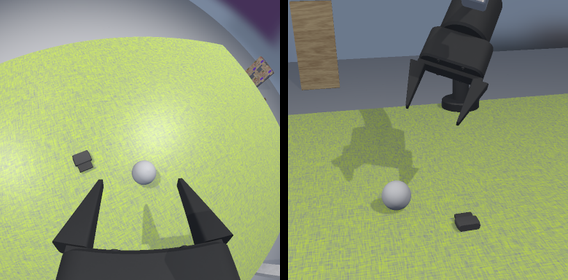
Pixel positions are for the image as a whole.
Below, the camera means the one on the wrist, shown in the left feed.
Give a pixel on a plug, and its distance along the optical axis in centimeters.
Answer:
[82, 161], 23.7 centimeters

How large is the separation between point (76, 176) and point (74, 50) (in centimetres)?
30.9

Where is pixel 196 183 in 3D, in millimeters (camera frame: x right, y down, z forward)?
(114, 88, 299)

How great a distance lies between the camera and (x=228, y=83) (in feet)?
1.65

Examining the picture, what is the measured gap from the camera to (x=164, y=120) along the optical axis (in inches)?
13.03

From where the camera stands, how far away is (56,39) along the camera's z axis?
46.50 inches

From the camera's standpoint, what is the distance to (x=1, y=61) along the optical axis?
0.91 metres

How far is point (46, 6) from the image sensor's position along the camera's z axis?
4.631 feet

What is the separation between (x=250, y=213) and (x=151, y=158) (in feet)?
1.06

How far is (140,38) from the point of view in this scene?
43.7 centimetres

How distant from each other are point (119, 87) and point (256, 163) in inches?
17.63

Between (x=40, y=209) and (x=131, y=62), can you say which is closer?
(x=40, y=209)

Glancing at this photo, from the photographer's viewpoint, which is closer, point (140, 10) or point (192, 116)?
point (192, 116)

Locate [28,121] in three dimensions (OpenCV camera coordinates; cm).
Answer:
(-20.2, -3.3, 23.6)

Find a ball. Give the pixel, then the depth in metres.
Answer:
(144, 172), 0.233 metres

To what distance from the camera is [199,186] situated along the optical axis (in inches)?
11.78

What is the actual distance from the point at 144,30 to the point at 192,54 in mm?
1559

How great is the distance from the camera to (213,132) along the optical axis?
0.37 m
